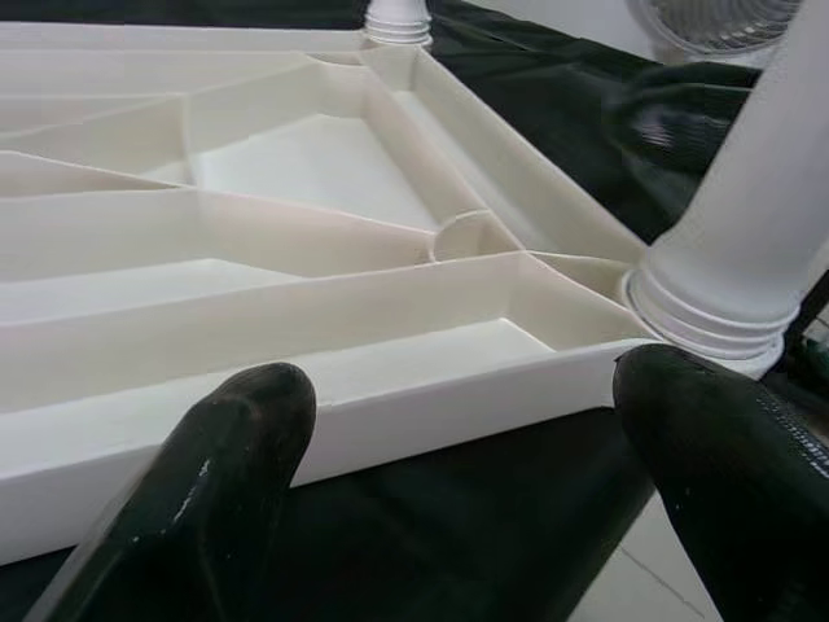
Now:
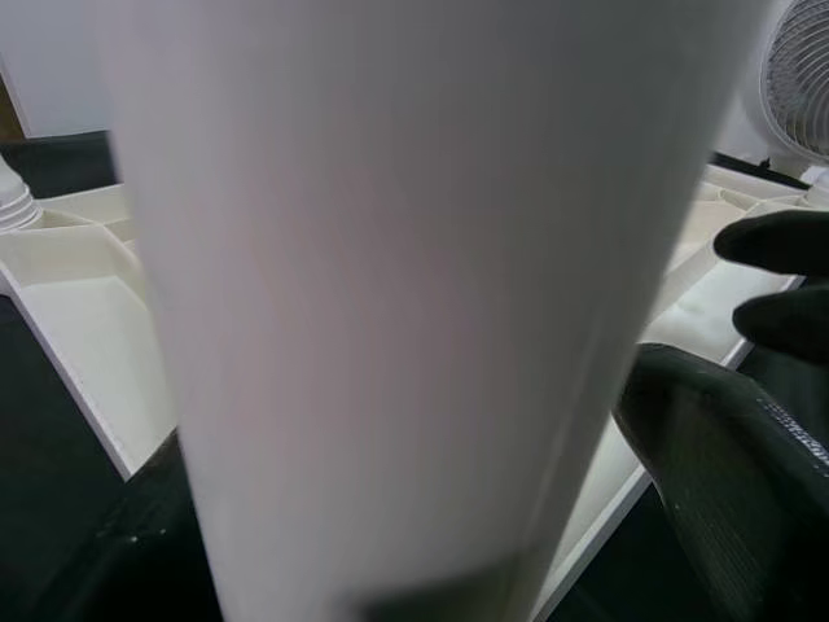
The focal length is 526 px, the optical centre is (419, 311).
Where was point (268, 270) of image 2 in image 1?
out of view
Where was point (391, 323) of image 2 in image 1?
out of view
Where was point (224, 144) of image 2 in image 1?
out of view
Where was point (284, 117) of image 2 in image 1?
out of view
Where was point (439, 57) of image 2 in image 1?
out of view
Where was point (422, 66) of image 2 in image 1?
out of view
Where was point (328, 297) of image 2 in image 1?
out of view
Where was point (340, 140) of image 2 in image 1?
out of view
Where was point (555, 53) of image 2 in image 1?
out of view
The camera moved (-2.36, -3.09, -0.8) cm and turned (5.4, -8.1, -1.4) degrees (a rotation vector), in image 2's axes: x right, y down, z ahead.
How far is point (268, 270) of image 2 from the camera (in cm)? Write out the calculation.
Same point in image 1: out of view, so can't triangulate
Depth by eye ≈ 4.8 cm
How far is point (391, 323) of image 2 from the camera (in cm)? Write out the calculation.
Same point in image 1: out of view, so can't triangulate
Depth by eye ≈ 4.8 cm
